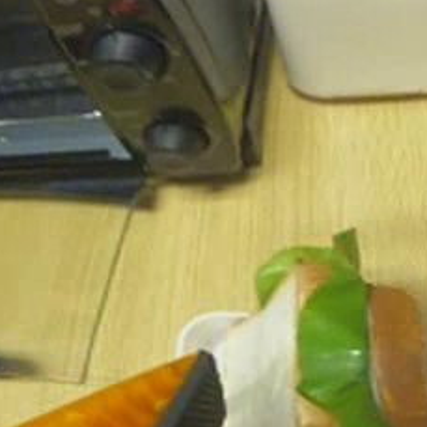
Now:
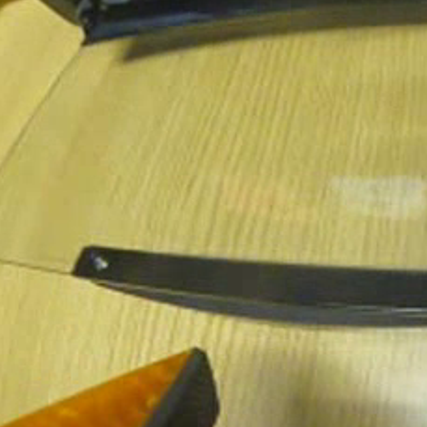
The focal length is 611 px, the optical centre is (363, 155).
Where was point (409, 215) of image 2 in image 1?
[1, 317]
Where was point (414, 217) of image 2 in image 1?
[4, 319]
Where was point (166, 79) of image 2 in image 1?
out of view
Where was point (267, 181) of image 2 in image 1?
out of view
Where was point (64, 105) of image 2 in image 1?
out of view
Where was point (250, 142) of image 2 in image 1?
out of view
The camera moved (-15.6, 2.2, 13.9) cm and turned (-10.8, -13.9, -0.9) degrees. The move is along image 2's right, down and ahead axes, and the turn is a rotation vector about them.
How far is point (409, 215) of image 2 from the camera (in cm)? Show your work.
Match in image 1: (1, 317)
Lens distortion: too large to triangulate
Estimated depth ~ 22.3 cm
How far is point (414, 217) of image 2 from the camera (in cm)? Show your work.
Match in image 1: (4, 319)
Lens distortion: too large to triangulate
Estimated depth ~ 22.1 cm
